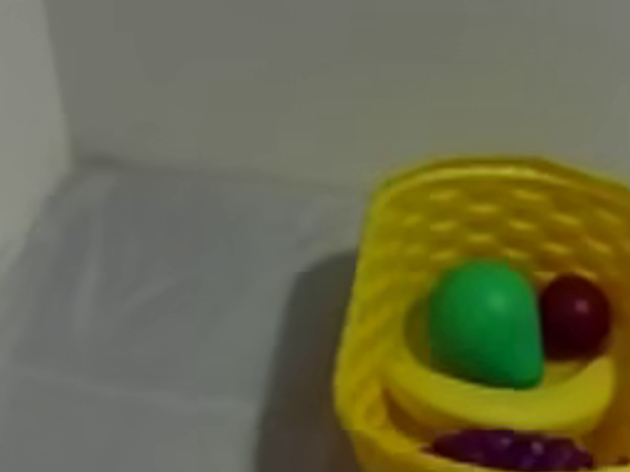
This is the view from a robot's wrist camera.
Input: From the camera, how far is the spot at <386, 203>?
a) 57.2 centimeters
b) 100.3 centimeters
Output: a) 57.2 centimeters
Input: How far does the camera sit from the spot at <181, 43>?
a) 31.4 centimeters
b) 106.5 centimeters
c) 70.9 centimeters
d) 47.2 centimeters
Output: c) 70.9 centimeters
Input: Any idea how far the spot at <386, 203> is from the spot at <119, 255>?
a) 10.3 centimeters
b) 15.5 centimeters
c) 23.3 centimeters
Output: c) 23.3 centimeters
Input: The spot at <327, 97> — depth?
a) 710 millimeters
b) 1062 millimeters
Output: a) 710 millimeters
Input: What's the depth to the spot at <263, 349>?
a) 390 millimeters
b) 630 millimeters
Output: b) 630 millimeters
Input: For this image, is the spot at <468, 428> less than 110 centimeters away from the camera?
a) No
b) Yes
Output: b) Yes
